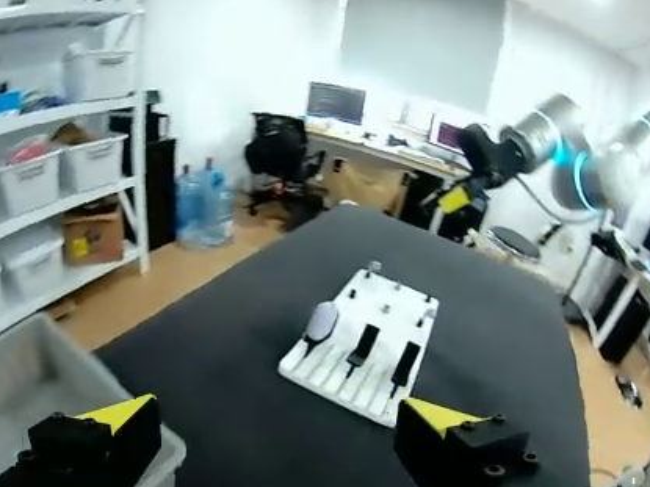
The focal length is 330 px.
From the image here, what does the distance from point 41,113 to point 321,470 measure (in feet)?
4.804

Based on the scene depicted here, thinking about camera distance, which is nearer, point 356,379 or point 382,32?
point 356,379

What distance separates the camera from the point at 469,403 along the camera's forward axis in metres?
0.369

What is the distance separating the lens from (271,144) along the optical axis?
7.099 feet

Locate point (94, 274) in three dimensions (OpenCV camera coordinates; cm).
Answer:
(-114.0, 13.2, 135.2)

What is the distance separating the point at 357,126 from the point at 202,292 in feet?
8.674

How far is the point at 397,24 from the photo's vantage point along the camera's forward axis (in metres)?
2.535

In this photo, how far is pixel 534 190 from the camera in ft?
8.174

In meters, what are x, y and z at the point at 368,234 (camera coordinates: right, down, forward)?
(0.106, -0.024, 0.795)

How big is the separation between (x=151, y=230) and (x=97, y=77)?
105.0cm

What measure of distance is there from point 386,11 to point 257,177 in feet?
6.764

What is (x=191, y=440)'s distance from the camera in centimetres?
26.0

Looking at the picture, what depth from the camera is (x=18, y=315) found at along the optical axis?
96.6 cm

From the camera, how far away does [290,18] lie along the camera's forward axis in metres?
2.527

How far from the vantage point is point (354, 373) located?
0.382 m

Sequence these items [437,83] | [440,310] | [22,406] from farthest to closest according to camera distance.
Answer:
[437,83], [440,310], [22,406]

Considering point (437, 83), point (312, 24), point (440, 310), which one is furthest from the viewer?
point (312, 24)

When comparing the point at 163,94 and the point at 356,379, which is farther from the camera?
the point at 163,94

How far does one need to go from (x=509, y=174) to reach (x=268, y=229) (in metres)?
2.154

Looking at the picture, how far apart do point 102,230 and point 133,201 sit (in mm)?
302

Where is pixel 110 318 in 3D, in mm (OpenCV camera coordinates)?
(-1027, 346, 1315)

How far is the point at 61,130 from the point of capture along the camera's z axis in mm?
1165
